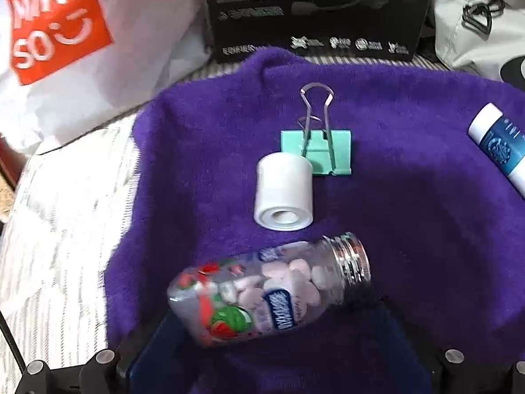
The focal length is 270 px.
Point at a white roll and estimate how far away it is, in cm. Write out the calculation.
Position in the image: (285, 201)
Edges: (283, 152), (283, 230)
Apparent size = 230 - 152 = 78 px
Real size ≈ 4.0 cm
Distance from the camera = focal length · real size / apparent size = 270 · 4.0 / 78 = 13.8 cm
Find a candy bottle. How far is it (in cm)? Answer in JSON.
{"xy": [267, 292], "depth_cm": 10.1}
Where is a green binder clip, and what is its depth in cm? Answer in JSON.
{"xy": [327, 149], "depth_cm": 15.5}
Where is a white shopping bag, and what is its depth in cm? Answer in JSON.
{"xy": [101, 24], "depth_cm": 11.0}
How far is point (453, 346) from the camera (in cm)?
11.6
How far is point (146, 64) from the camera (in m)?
0.17
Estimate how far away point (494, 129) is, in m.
0.15
